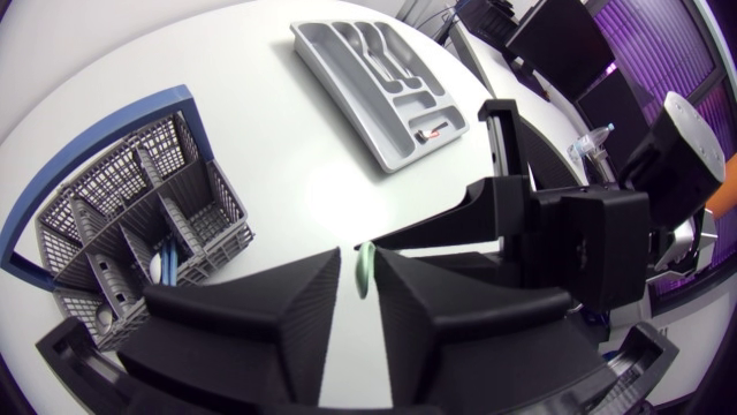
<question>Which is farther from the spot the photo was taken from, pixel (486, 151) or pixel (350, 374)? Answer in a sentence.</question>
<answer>Pixel (486, 151) lies farther out.</answer>
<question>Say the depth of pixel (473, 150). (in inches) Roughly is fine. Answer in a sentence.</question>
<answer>It's 22 in away.</answer>
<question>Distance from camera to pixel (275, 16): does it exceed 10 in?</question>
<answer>Yes.</answer>
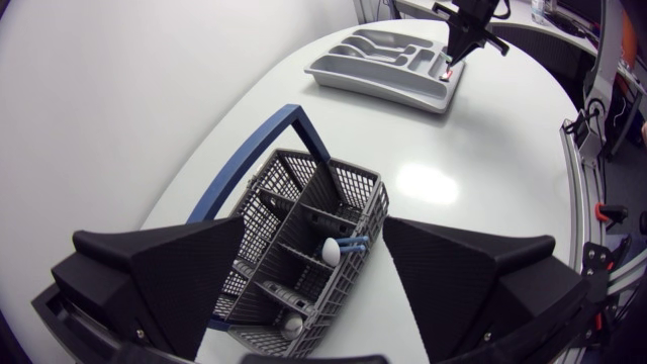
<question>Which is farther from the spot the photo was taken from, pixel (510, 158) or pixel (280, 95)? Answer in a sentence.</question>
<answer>Pixel (280, 95) lies farther out.</answer>
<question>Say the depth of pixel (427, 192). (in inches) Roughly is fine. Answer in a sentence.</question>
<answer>It's 13 in away.</answer>
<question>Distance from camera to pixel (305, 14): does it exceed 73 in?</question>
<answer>No.</answer>
